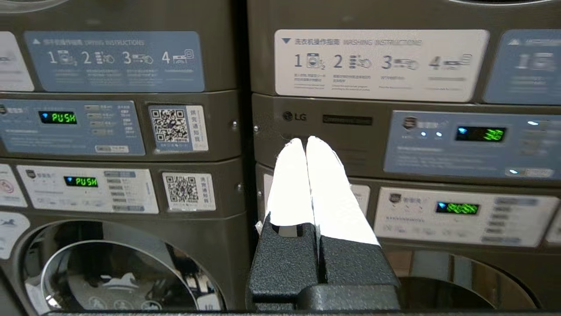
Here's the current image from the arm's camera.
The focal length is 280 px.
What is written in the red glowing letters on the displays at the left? The glowing letters are green, and they read "PUSH".
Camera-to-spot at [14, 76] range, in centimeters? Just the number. 48.9
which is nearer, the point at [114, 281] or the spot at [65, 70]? spot at [65, 70]
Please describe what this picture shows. A gripper with white-tipped fingers is held in front of stacked grey laundry machines that have control panels, instruction labels and QR codes.
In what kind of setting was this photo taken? A laundry area.
